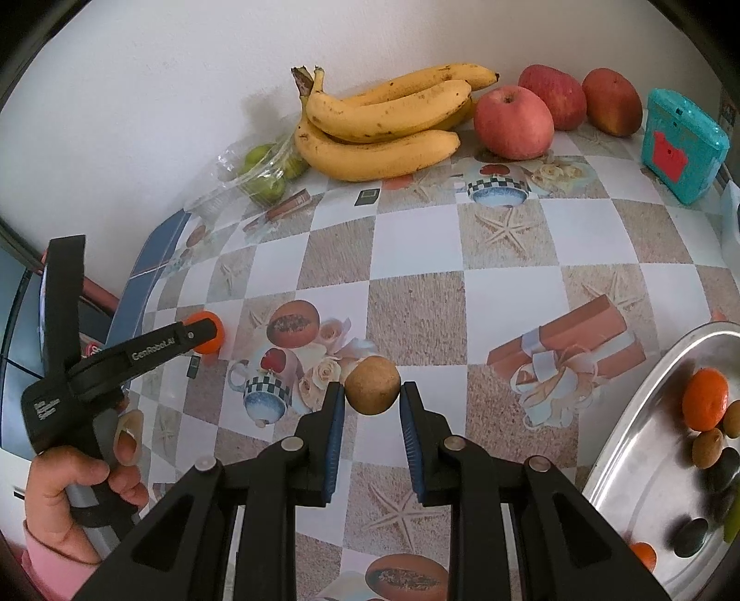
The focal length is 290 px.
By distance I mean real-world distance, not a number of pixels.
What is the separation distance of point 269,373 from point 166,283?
0.916ft

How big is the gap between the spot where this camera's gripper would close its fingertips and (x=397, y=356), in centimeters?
5.2

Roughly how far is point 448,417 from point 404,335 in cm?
5.8

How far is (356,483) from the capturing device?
0.153 metres

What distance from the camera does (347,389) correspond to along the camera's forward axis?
0.122 meters

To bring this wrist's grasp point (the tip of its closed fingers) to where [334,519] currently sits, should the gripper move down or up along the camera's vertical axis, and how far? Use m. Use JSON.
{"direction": "down", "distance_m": 0.092}

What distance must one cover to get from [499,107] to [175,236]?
0.540m

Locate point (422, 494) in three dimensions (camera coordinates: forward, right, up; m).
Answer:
(0.062, 0.014, -0.046)

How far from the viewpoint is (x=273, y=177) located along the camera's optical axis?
27.3 cm

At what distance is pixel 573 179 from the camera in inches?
6.64

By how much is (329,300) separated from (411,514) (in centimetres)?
15.9

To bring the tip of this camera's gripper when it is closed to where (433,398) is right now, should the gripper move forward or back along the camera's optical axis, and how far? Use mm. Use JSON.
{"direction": "forward", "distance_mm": 28}

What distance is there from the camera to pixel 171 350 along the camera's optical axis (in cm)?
13.7

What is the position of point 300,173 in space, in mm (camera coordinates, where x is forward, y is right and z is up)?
(310, -84, 178)

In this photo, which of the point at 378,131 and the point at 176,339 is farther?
the point at 378,131

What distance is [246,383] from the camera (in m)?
0.218

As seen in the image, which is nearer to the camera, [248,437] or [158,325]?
[248,437]

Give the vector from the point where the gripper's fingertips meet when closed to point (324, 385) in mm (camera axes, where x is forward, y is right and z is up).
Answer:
(59, -31, -9)

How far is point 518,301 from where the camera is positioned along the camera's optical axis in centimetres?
15.6

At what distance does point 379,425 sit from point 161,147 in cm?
57.4

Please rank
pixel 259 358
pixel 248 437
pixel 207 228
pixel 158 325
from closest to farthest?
pixel 248 437, pixel 259 358, pixel 158 325, pixel 207 228

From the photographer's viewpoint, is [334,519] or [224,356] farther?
[224,356]

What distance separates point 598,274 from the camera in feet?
0.454

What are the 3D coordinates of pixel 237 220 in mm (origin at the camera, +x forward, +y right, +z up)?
(333, -174, 129)

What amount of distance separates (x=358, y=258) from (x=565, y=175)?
19.3 centimetres

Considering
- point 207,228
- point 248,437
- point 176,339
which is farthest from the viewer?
point 207,228

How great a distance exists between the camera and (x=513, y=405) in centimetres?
13.7
